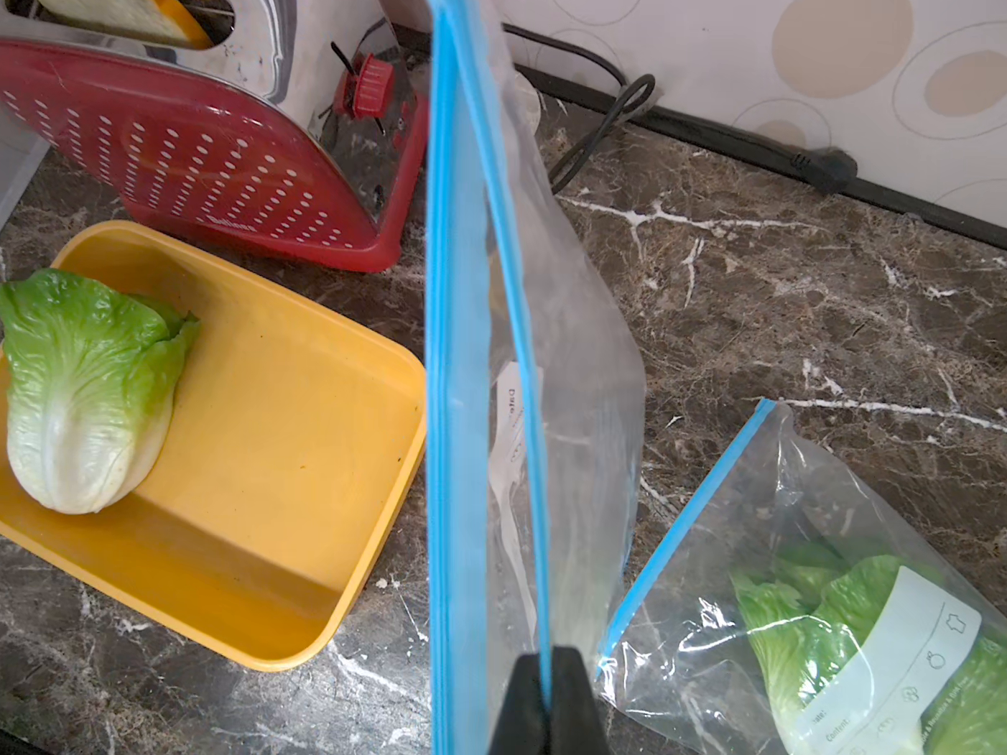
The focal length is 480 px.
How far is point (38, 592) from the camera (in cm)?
43.1
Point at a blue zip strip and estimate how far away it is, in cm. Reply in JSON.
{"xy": [738, 446], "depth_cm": 40.5}
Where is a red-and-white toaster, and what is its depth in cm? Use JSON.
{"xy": [255, 144], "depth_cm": 31.9}
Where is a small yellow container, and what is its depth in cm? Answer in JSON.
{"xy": [240, 544], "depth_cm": 43.2}
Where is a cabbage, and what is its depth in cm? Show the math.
Location: (97, 347)
Edge pixels: (36, 499), (103, 284)
Size in the image = √((103 - 36)² + (499 - 284)²) = 225 px
Actual size ≈ 16.9 cm
Distance = focal length × actual size / size in the image = 480 × 16.9 / 225 = 36.1 cm
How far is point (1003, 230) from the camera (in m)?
0.49
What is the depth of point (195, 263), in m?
0.42
